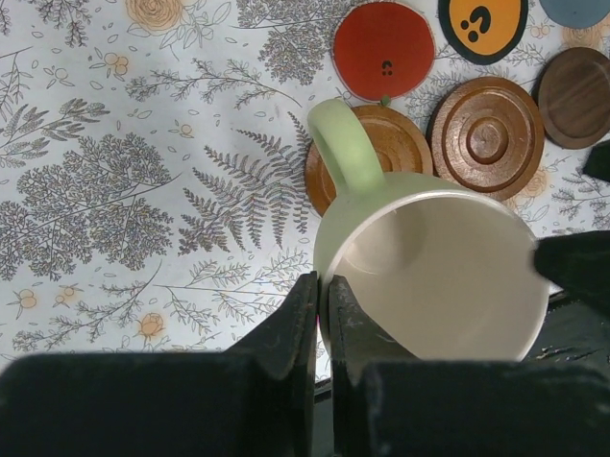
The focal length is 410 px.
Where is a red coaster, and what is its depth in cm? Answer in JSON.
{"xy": [382, 43], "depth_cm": 33.8}
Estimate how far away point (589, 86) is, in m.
0.374
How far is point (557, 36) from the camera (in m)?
0.368
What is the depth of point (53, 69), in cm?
29.8
